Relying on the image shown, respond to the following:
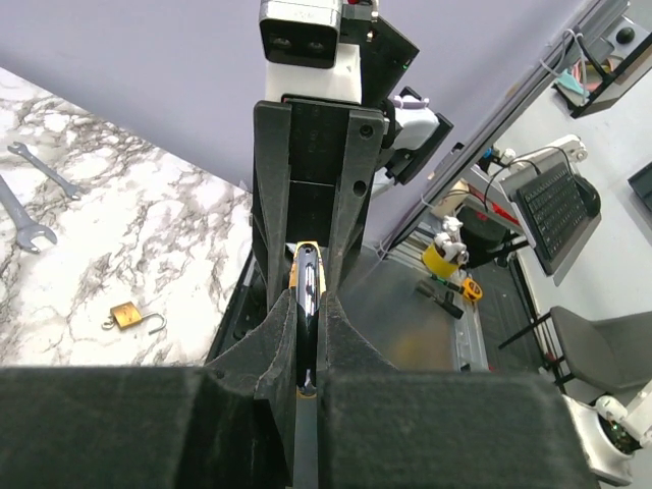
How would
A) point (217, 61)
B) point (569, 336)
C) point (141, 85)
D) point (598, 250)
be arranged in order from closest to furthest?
point (217, 61) < point (141, 85) < point (569, 336) < point (598, 250)

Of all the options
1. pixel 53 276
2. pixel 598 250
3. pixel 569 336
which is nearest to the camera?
pixel 53 276

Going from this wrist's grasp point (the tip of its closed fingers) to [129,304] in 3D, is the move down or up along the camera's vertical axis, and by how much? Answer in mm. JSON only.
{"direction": "down", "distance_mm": 64}

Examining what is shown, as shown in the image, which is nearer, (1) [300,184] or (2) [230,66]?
(1) [300,184]

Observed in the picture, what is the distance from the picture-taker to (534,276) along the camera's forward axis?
286.7 centimetres

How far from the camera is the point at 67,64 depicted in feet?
2.574

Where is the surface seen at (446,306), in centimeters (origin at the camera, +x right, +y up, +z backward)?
(28.6, -13.7, -96.5)

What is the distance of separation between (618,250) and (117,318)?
2.682m

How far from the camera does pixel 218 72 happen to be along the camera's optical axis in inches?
29.90

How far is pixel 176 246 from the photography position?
715 mm

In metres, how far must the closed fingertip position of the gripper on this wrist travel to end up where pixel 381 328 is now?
0.710

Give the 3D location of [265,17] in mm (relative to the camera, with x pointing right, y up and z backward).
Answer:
(-31, 115, -196)

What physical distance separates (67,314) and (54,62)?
0.546m

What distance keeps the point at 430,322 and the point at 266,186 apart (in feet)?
2.530

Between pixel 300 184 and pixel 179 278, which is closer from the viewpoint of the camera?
pixel 300 184

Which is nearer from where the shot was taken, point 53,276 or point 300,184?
point 300,184

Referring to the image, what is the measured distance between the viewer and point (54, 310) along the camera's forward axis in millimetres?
552

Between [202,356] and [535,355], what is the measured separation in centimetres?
242.9

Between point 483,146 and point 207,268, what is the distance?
567mm

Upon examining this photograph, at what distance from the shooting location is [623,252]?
230.2cm

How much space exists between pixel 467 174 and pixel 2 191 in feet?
2.734

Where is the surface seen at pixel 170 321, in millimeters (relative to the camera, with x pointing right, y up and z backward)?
(-249, -113, -625)

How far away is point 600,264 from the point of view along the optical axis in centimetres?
240.9

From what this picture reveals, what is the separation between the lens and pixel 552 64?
64.9cm

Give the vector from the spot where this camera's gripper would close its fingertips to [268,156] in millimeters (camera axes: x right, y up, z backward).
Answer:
(-28, 72, -78)

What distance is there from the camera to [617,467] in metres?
0.834

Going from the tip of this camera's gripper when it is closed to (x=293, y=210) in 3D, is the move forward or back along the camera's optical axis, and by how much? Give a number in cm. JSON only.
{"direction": "forward", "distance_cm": 11.6}
